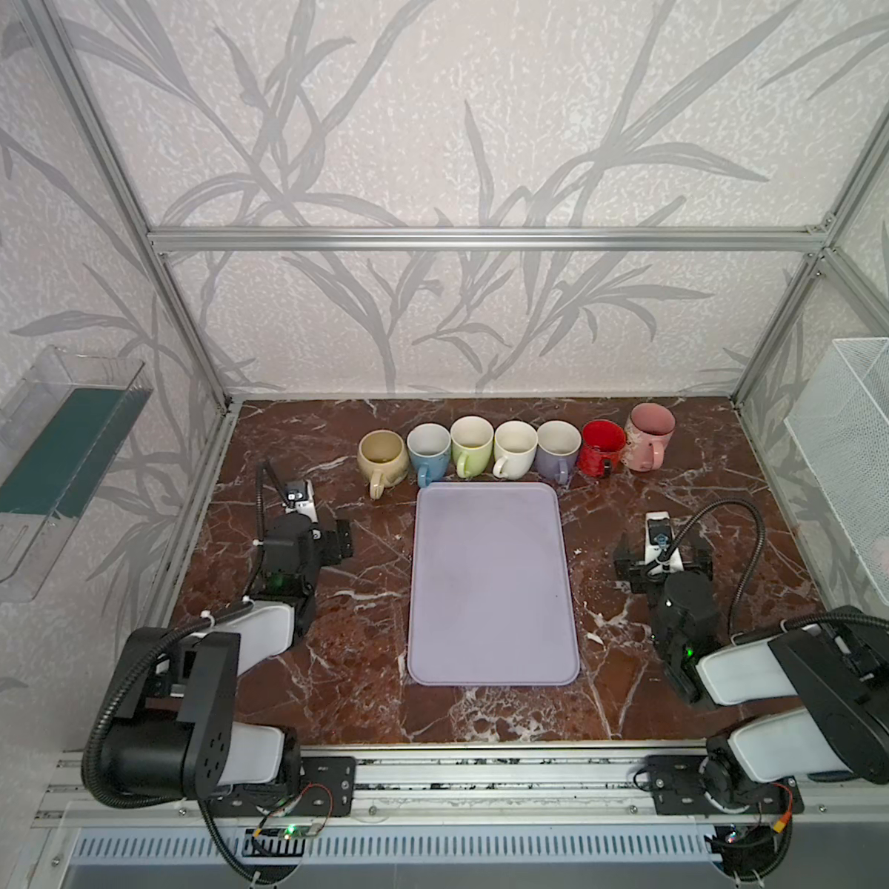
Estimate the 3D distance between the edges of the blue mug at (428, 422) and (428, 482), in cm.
12.1
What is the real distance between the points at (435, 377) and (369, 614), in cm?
55.9
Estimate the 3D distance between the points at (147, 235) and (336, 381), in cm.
45.7
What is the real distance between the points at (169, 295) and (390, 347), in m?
0.433
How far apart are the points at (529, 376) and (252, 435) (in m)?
0.624
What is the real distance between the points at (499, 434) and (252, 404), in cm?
58.2
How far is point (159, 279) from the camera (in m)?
1.001
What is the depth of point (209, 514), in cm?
104.6
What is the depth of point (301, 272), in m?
1.039
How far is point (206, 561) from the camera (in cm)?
98.4
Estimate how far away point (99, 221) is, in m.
0.868
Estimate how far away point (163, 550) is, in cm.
104.6
